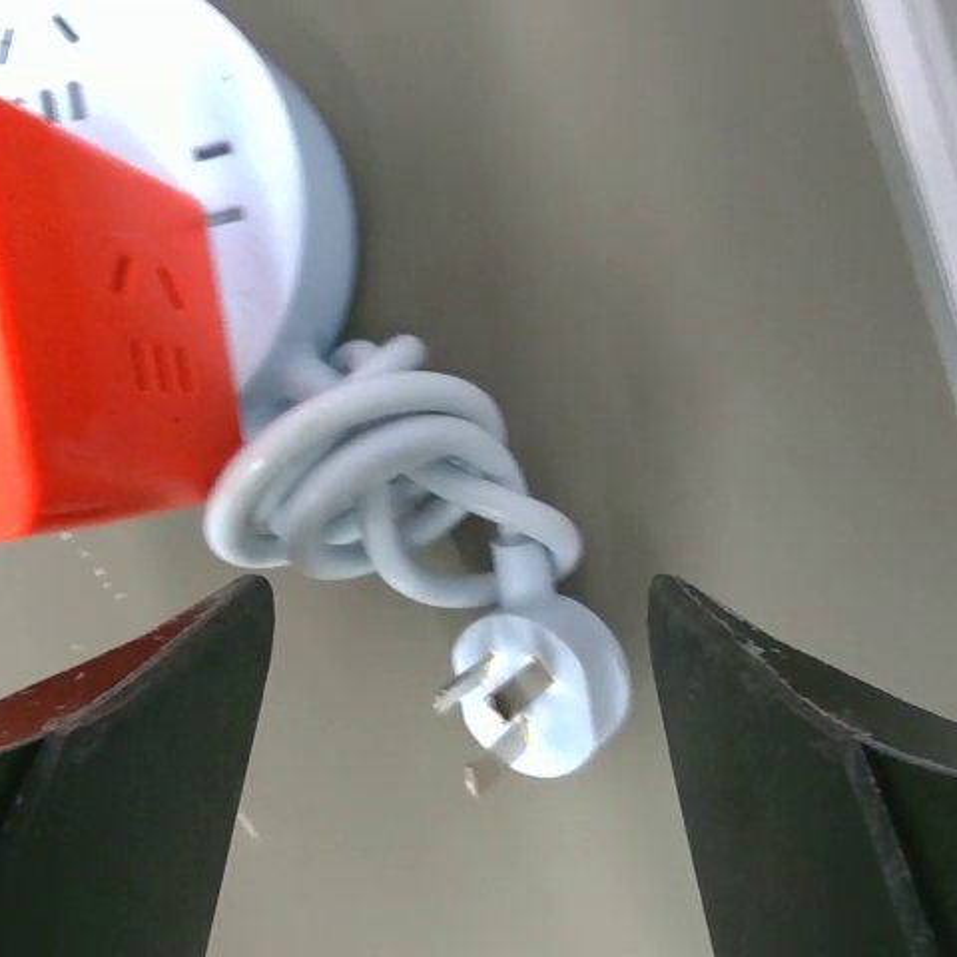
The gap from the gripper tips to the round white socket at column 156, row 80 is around 11.3 cm.
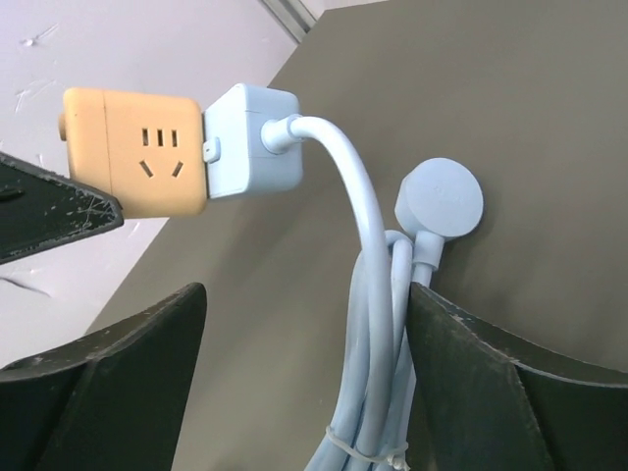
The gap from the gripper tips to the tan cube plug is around 9.6 cm.
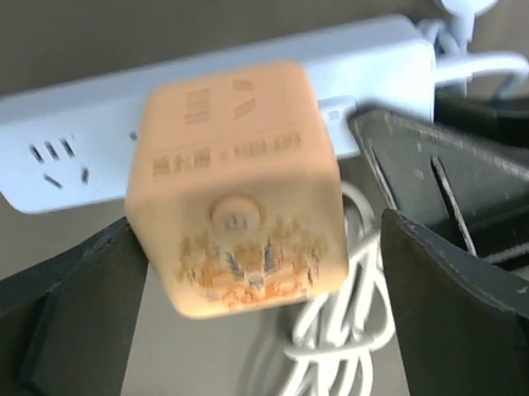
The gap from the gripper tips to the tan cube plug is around 3.1 cm.
